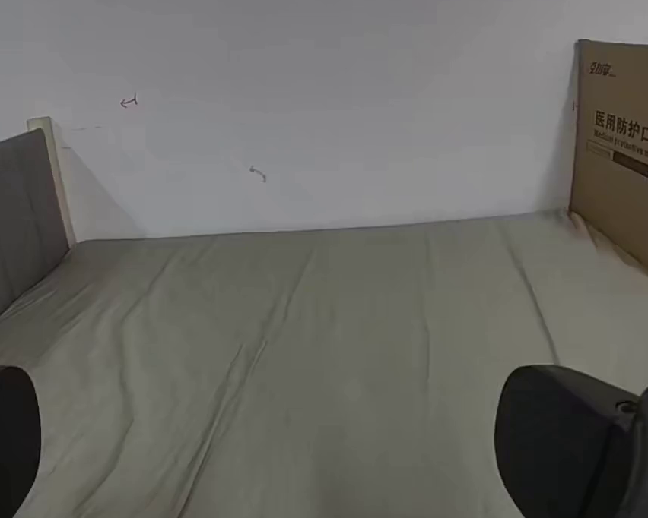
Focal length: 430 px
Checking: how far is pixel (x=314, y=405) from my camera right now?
0.613 meters.
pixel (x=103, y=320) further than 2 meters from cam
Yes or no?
No.
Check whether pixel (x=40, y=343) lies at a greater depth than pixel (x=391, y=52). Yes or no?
No.
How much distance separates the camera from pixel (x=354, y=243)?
1.096 meters.
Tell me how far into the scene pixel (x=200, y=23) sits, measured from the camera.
0.925 meters.
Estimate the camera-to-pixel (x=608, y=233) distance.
1.036 meters.
